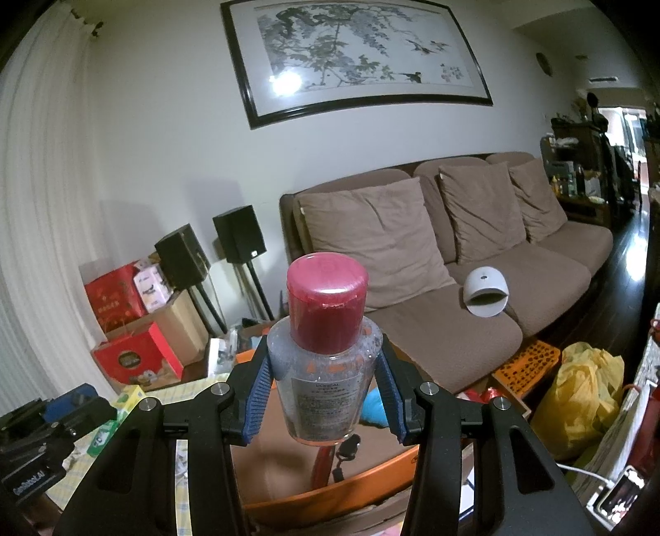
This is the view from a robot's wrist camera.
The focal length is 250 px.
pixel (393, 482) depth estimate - 0.186 meters
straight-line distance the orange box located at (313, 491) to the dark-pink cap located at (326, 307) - 0.199 meters
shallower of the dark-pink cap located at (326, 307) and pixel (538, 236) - The dark-pink cap located at (326, 307)
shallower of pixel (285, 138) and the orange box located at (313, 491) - The orange box located at (313, 491)
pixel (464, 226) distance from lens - 1.053 meters
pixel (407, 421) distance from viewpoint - 0.066 meters
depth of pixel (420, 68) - 1.099 meters
